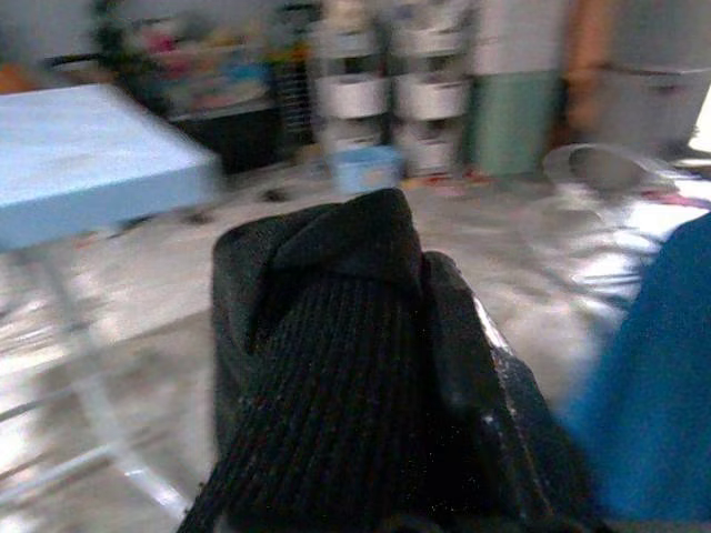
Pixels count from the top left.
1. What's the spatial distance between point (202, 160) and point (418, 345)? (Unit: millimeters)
455 mm
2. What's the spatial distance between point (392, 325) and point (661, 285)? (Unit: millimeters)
530 mm
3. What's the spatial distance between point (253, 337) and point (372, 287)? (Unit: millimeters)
20 mm
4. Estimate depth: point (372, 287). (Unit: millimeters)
70 mm
